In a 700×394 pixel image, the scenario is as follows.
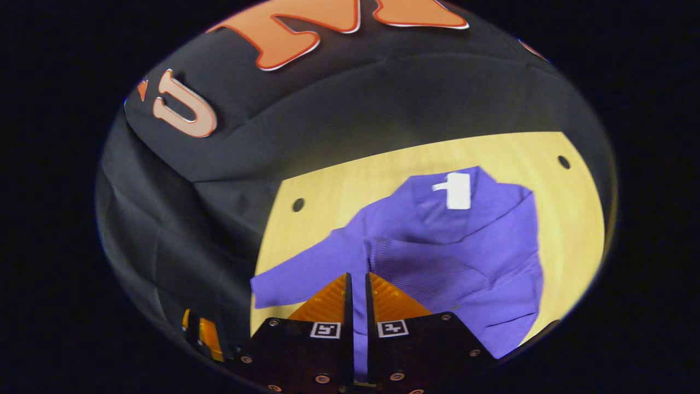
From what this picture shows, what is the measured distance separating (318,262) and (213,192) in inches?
21.00

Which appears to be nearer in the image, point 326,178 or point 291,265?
point 291,265

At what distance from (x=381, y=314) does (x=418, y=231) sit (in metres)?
0.252

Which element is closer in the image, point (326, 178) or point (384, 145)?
point (384, 145)

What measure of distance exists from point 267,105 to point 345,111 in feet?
0.536

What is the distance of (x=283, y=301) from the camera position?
0.343m

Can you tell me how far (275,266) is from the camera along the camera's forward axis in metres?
0.412

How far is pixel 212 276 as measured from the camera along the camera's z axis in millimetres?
647

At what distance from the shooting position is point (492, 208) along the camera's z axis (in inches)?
10.48

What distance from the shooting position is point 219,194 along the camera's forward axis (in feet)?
1.819

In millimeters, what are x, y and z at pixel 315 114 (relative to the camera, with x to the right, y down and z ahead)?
(-73, -203, 316)

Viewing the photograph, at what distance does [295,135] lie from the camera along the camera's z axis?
37.6cm

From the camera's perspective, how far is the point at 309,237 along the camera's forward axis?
0.427m

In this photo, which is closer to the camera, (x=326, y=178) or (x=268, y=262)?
(x=268, y=262)

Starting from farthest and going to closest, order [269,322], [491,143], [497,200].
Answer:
1. [491,143]
2. [497,200]
3. [269,322]

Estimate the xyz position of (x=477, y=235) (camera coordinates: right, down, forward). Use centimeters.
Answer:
(22.9, 6.8, 25.4)

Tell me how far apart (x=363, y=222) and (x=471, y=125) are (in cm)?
38.3

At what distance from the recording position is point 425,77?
0.211m

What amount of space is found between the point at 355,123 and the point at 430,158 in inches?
8.37

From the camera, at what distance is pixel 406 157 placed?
0.438 metres

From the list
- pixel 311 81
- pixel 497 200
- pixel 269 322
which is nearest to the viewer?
pixel 269 322

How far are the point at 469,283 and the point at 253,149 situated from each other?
22.92 inches

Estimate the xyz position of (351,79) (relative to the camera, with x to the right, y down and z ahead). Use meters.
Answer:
(0.000, -0.238, 0.231)
